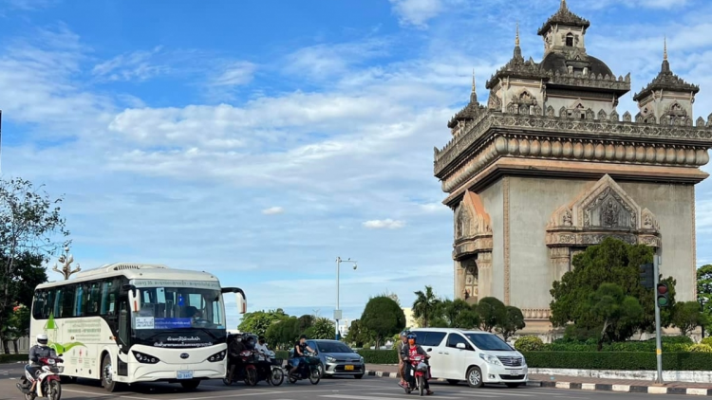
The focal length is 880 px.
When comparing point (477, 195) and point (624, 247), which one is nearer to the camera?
point (624, 247)

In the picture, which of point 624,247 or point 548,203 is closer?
point 624,247

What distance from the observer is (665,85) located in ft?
155

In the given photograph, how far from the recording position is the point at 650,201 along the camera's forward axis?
1799 inches

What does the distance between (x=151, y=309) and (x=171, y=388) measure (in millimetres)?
3475

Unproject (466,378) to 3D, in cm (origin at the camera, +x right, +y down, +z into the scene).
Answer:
(303, 490, 2400)

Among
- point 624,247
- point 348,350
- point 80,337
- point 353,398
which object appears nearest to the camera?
point 353,398

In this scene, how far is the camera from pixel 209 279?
21547mm

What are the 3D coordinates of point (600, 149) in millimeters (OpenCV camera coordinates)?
(12407, -2578, 44500)

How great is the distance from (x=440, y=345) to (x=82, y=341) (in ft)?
32.0

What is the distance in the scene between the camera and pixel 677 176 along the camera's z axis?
45.5 m

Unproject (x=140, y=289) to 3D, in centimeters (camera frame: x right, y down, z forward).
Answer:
(-502, 208, 2038)

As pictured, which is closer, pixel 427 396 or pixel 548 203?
pixel 427 396

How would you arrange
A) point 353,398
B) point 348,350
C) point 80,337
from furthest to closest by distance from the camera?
point 348,350 → point 80,337 → point 353,398

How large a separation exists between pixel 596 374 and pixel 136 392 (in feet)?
50.9

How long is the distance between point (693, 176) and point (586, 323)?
1589 centimetres

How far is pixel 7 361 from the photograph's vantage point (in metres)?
51.8

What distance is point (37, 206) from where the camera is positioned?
55875 millimetres

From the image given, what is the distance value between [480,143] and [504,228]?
4733 mm

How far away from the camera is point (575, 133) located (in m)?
43.8

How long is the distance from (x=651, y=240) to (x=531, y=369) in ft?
54.3

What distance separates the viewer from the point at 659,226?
4538 centimetres

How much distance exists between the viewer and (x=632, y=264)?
36.7m
